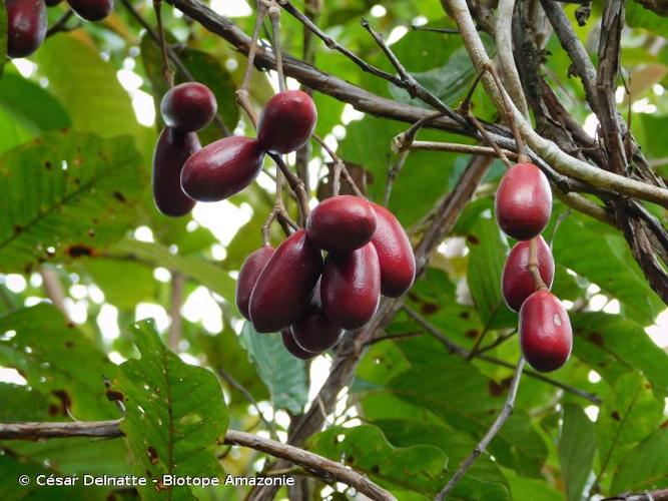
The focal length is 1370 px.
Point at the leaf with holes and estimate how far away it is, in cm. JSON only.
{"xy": [384, 458], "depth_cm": 55.7}
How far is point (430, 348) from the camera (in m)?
0.693
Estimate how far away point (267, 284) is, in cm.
44.1
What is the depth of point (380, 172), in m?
0.696
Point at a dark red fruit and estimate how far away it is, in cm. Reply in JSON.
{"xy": [285, 284], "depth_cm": 44.0}
